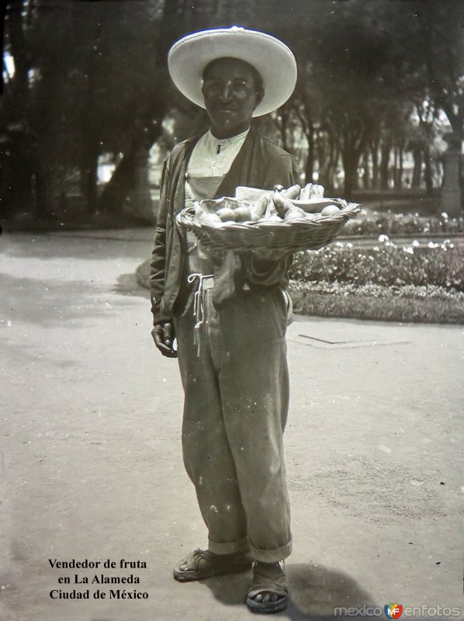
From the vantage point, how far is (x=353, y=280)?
8.31 m

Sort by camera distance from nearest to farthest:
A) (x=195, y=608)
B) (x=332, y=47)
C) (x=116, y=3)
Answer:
(x=195, y=608) → (x=116, y=3) → (x=332, y=47)

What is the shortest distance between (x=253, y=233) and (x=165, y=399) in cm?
279

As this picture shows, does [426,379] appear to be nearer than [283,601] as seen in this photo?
No

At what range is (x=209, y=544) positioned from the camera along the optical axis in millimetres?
3084

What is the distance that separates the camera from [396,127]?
540 centimetres

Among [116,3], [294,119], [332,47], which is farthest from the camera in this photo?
[294,119]

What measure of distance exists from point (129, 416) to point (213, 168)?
2306 millimetres

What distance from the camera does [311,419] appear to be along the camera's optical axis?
4.85 meters

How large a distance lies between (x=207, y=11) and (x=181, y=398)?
8.50 ft

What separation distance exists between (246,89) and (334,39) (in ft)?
4.64

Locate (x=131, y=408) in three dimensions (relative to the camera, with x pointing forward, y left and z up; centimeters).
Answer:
(488, 69, -68)

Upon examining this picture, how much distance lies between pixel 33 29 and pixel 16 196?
901mm

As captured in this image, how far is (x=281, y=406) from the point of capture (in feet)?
9.83

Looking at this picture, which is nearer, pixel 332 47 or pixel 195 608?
pixel 195 608

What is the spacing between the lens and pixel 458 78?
4129mm

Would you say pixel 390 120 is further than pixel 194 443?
Yes

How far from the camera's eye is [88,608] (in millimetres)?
2949

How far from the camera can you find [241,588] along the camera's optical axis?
9.86ft

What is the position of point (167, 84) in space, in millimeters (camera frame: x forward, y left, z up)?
(4352, 399, 1392)

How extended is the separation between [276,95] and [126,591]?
222 cm

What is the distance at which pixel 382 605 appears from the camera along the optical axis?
114 inches

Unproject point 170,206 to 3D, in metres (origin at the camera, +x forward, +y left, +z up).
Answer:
(3.07, 0.27, 0.45)
